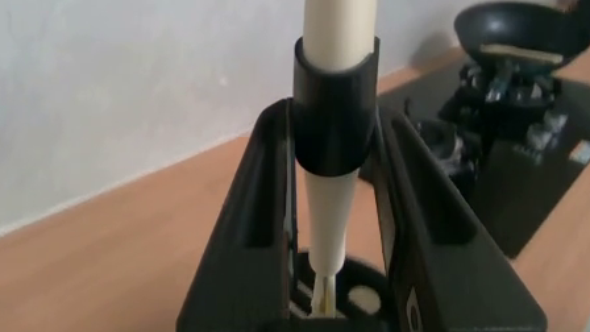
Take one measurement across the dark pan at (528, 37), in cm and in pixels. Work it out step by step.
Physical span ≈ 26.9 cm
Opposite edges: (455, 28), (589, 45)
Span in the image = √((589 − 455)² + (45 − 28)²) = 135 px
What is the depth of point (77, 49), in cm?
53.7
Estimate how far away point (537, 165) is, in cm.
69.9
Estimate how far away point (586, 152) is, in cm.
73.1
